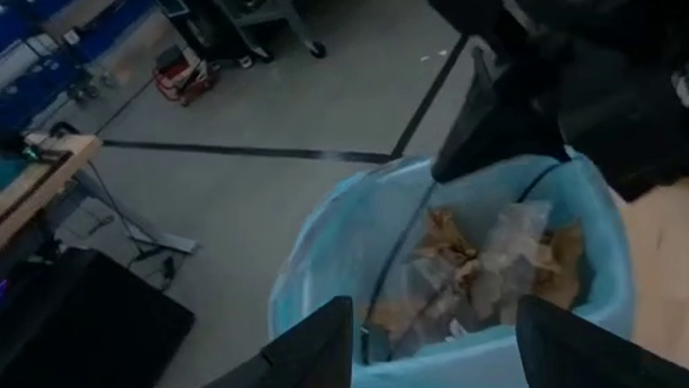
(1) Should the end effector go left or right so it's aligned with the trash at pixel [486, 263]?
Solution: right
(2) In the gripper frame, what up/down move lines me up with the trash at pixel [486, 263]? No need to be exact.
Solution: down by 8 cm
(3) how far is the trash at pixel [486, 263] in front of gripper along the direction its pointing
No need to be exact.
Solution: around 23 cm
